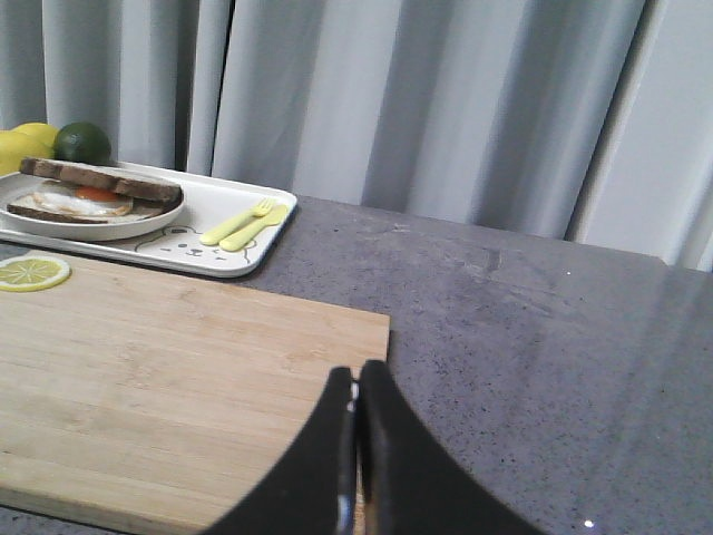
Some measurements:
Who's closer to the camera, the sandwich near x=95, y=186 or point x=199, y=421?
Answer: Point x=199, y=421
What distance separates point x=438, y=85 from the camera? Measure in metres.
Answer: About 0.757 metres
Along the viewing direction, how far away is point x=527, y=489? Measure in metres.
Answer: About 0.342 metres
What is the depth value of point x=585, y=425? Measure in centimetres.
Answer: About 41.0 centimetres
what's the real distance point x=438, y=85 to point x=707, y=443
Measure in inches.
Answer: About 20.8 inches
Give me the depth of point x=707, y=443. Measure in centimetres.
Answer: About 41.1 centimetres
